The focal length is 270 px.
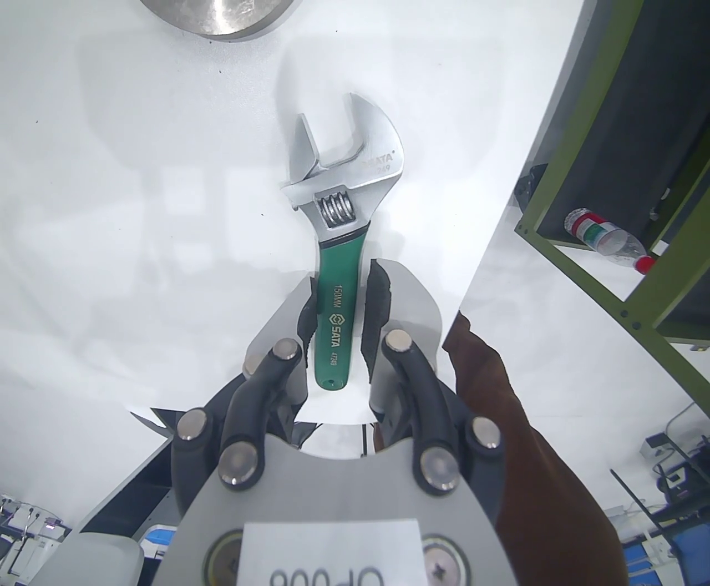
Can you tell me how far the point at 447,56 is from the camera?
0.250ft

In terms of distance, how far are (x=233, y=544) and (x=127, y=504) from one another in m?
0.75

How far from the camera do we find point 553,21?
69 millimetres

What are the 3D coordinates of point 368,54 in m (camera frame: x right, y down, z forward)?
(0.008, -0.069, 0.077)

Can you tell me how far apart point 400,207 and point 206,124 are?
7.6 cm

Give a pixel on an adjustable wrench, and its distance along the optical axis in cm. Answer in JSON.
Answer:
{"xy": [340, 222], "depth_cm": 10.3}

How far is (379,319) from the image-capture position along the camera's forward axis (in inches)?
4.10

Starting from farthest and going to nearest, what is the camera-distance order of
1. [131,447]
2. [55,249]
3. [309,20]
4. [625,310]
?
[131,447]
[625,310]
[55,249]
[309,20]

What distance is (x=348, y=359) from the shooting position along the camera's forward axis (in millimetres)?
150

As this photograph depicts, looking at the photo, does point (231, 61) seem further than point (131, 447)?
No

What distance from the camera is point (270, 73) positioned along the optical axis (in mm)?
81

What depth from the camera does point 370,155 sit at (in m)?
0.09

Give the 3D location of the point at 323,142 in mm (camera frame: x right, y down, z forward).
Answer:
(-7, -49, 92)

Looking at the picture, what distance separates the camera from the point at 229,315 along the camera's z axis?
145 millimetres

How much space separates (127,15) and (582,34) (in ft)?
2.74

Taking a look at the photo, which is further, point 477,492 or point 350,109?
point 350,109

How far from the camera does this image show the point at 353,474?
0.184 feet

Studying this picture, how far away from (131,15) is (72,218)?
0.293 feet
